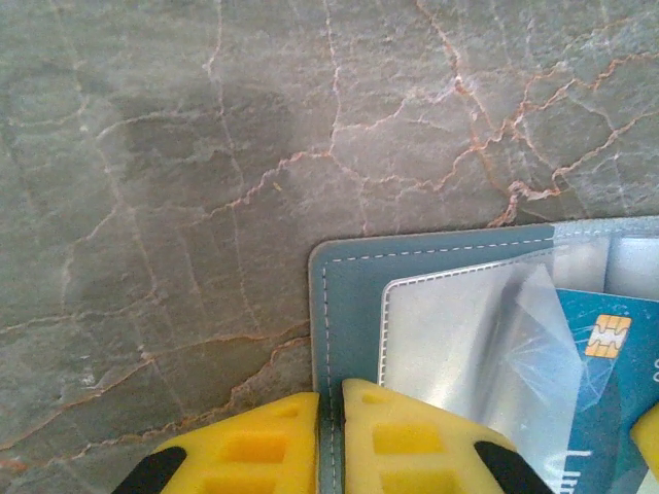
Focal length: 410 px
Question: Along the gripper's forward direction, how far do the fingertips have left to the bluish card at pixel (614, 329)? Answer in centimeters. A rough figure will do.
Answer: Roughly 1 cm.

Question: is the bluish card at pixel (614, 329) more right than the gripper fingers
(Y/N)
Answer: Y.

